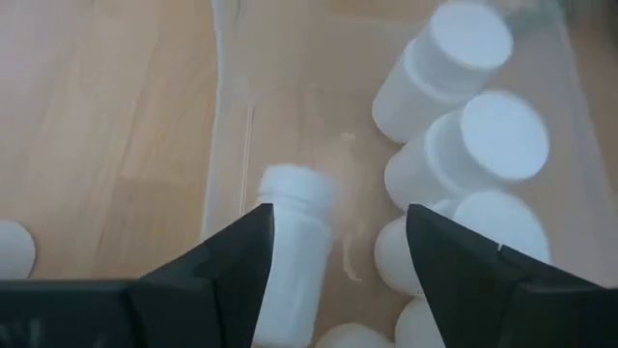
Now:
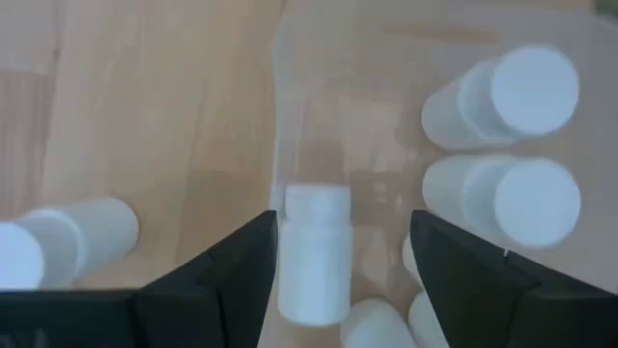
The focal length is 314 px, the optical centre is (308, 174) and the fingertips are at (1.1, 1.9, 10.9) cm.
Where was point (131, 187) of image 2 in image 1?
[36, 207]
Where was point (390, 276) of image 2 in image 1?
[365, 292]
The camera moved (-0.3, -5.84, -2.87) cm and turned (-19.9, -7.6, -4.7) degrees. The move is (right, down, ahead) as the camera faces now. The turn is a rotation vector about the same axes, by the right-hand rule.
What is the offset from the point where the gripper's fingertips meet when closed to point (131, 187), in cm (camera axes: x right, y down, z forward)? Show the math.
Match in image 1: (36, 207)
Lens distortion: small
Corrected for the turn = (36, 207) rotated by (19.9, 7.6, 4.7) degrees = (97, 79)
Parallax in y = 79 − 187 = -108 px
Pixels from centre = 79 − 174 = -95 px
Depth = (focal length × move down − pixels from centre × move ahead) / parallax = (314 × (-5.84) − (-95) × (-2.87)) / (-108) = (-1833.76 − 272.65) / (-108) = -2106.41 / (-108) = 19.5 cm
Right of the camera = (x − centre x) × depth / focal length = (131 − 308) × 19.5 / 314 = -11.0 cm
Down from the camera = (y − centre y) × depth / focal length = (187 − 174) × 19.5 / 314 = 0.8 cm
Offset = (right, down, depth) − fingertips = (-11.0, 0.8, 19.5) − (1.1, 1.9, 10.9) = (-12.1, -1.1, 8.6) cm
Between the fingers? no
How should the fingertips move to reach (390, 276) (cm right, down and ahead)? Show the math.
Match in image 1: (365, 292)
Lens distortion: small
Corrected for the turn = (365, 292) rotated by (19.9, 7.6, 4.7) degrees = (399, 185)
Parallax in y = 185 − 276 = -91 px
Pixels from centre = 185 − 174 = 11 px
Depth = (focal length × move down − pixels from centre × move ahead) / parallax = (314 × (-5.84) − 11 × (-2.87)) / (-91) = (-1833.76 − (-31.57)) / (-91) = -1802.19 / (-91) = 19.8 cm
Right of the camera = (x − centre x) × depth / focal length = (390 − 308) × 19.8 / 314 = 5.2 cm
Down from the camera = (y − centre y) × depth / focal length = (276 − 174) × 19.8 / 314 = 6.4 cm
Offset = (right, down, depth) − fingertips = (5.2, 6.4, 19.8) − (1.1, 1.9, 10.9) = (4.1, 4.5, 8.9) cm
Between the fingers? no
